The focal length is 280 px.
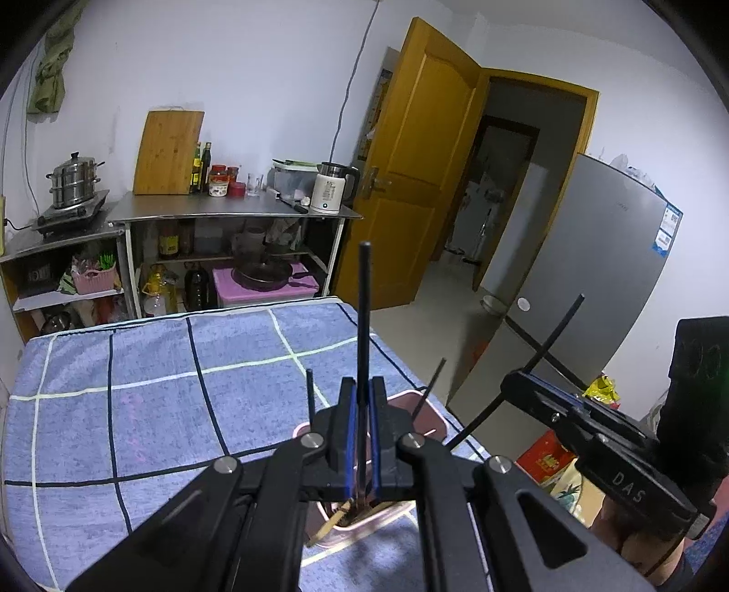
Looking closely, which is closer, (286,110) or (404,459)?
(404,459)

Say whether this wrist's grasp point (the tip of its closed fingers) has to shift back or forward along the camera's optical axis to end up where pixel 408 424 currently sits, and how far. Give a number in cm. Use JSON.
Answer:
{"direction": "back", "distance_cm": 4.2}

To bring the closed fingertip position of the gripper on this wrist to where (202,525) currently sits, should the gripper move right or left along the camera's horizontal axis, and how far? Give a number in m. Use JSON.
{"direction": "left", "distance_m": 0.035}

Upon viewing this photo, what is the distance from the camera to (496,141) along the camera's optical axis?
2624 mm

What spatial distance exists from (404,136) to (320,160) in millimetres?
526

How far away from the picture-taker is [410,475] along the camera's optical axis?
0.07 meters

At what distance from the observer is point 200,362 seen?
40.0cm

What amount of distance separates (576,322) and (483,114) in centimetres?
290.0

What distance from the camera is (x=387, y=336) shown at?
1.82 meters

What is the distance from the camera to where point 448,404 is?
1.41 m

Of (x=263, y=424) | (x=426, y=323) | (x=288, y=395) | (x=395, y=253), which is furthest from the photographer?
(x=426, y=323)

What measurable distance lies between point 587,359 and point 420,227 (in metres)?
1.36

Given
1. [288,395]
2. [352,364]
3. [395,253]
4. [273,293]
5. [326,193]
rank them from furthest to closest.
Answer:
[395,253] → [273,293] → [326,193] → [352,364] → [288,395]

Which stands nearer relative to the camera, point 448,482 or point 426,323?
point 448,482

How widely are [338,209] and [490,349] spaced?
966 millimetres

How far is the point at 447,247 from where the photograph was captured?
354.9 cm

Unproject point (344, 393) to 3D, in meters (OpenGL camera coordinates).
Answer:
(-0.006, -0.031, -0.106)

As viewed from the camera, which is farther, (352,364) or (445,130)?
(445,130)

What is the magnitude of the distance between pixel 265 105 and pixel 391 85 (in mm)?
667

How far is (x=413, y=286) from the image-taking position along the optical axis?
2.18 meters

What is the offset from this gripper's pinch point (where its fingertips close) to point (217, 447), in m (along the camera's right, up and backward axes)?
(-0.182, -0.138, -0.164)

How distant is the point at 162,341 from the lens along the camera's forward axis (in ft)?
1.31

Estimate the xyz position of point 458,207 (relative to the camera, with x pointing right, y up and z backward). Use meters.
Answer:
(1.231, 1.321, -3.194)

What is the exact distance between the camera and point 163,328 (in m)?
0.42

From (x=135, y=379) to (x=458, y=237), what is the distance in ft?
12.51

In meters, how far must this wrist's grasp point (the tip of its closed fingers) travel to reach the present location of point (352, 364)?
0.37

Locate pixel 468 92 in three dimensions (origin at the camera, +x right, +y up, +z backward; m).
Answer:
(0.699, 1.423, -1.293)
